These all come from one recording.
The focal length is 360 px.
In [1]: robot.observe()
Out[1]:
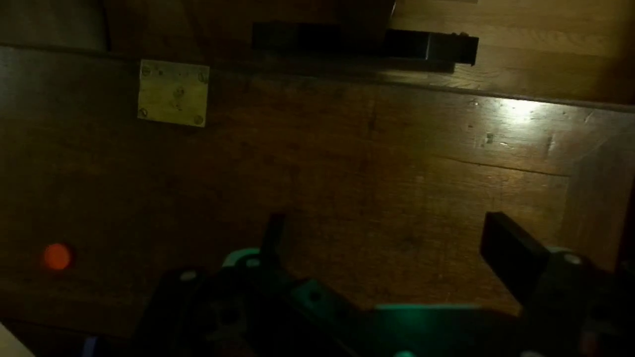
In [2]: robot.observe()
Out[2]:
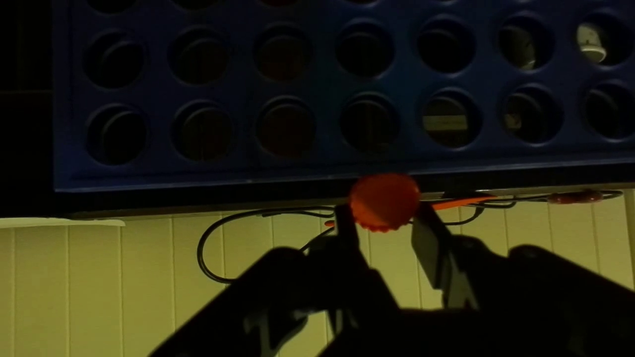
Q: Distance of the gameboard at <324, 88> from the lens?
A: 15.4 cm.
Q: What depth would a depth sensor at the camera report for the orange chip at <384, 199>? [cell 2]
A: 15.9 cm.
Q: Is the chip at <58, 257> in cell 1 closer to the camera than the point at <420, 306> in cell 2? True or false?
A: True.
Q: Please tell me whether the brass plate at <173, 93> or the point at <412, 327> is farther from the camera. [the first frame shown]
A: The brass plate at <173, 93>.
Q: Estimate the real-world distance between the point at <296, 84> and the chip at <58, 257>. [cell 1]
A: 35.0 cm.
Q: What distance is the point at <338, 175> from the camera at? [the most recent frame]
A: 15.3 cm.
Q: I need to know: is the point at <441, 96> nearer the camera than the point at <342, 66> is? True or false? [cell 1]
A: True.
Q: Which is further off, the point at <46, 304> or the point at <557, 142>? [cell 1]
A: The point at <46, 304>.
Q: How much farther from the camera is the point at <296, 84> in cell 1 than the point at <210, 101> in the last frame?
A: 24.0 cm.
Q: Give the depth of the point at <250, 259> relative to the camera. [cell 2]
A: 59.8 cm.
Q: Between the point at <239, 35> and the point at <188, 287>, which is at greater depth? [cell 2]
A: The point at <188, 287>.
